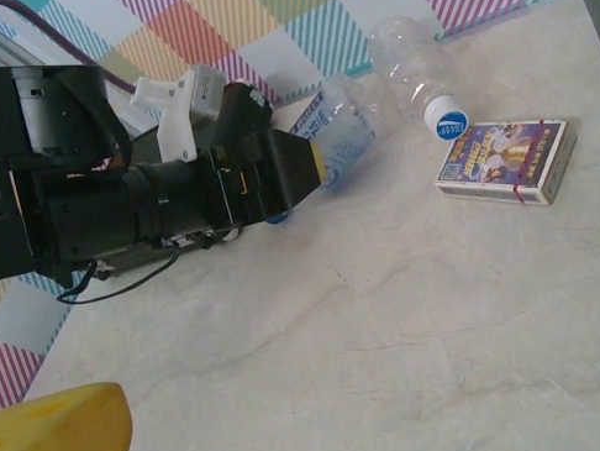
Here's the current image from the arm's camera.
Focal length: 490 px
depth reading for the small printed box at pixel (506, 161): 13.5 inches
